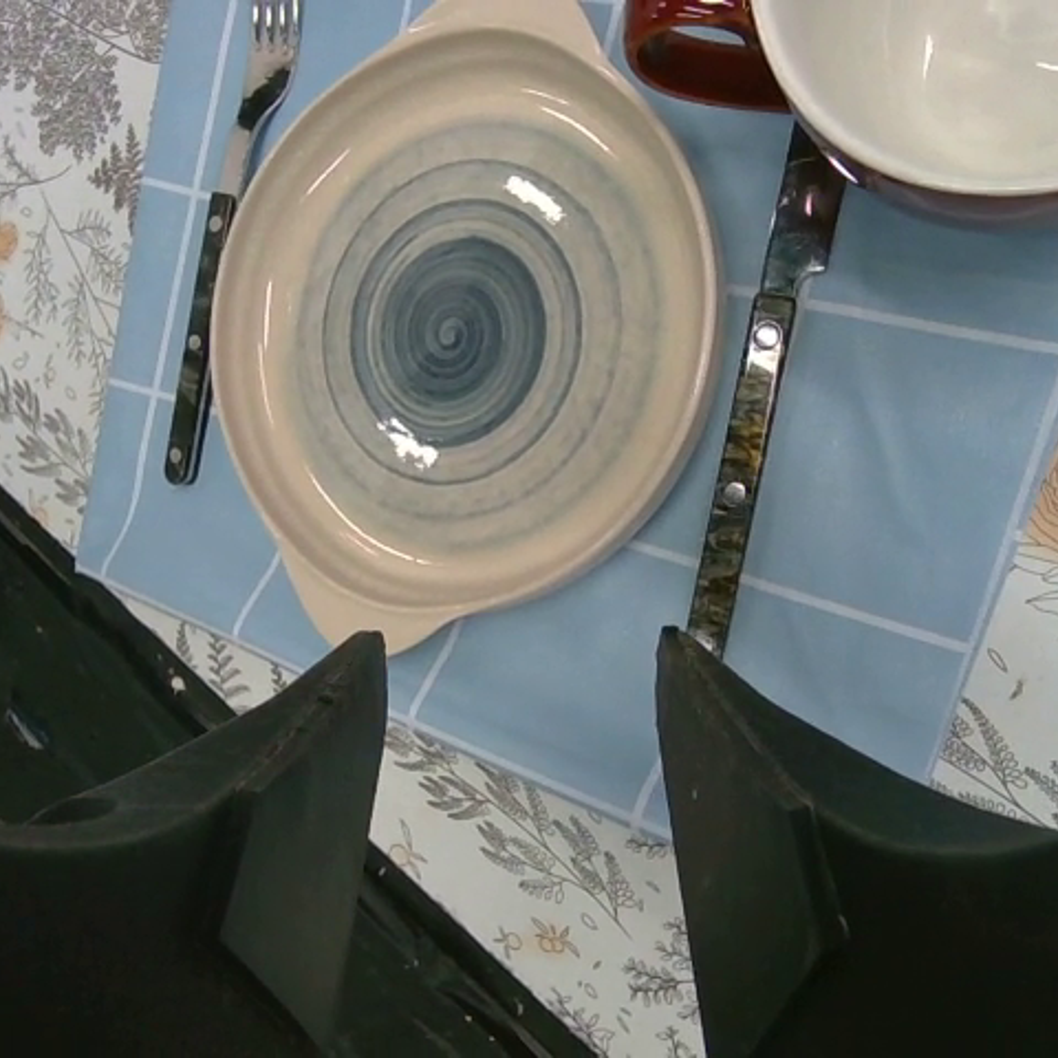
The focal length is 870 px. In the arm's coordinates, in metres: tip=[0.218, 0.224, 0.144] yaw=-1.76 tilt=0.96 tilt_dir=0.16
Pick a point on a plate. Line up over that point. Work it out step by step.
Plate: at (468, 287)
Going straight down, the gripper lands at: (705, 607)
Error right in the picture ~ -0.078 m
Error up in the picture ~ 0.104 m
Picture right, in the arm's axes = (cos(yaw), sin(yaw)) = (cos(-1.76), sin(-1.76)) = (-0.188, -0.982)
Picture up, in the arm's axes = (-sin(yaw), cos(yaw)) = (0.982, -0.188)
Move = error right * picture right + error up * picture up = -0.078 * (-0.188, -0.982) + 0.104 * (0.982, -0.188) = (0.117, 0.057) m
Target = tip + move = (0.218, 0.224) + (0.117, 0.057) = (0.335, 0.281) m
Length of the move = sqrt(0.117**2 + 0.057**2) = 0.130 m
Already lined up (within 0.02 m)? 0.130 >= 0.02, so no
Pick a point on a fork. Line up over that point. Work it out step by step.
Fork: at (276, 60)
Going straight down, the gripper lands at: (705, 607)
Error right in the picture ~ -0.165 m
Error up in the picture ~ 0.204 m
Picture right, in the arm's axes = (cos(yaw), sin(yaw)) = (cos(-1.76), sin(-1.76)) = (-0.188, -0.982)
Picture up, in the arm's axes = (-sin(yaw), cos(yaw)) = (0.982, -0.188)
Move = error right * picture right + error up * picture up = -0.165 * (-0.188, -0.982) + 0.204 * (0.982, -0.188) = (0.231, 0.124) m
Target = tip + move = (0.218, 0.224) + (0.231, 0.124) = (0.449, 0.348) m
Length of the move = sqrt(0.231**2 + 0.124**2) = 0.262 m
Already lined up (within 0.02 m)? 0.262 >= 0.02, so no
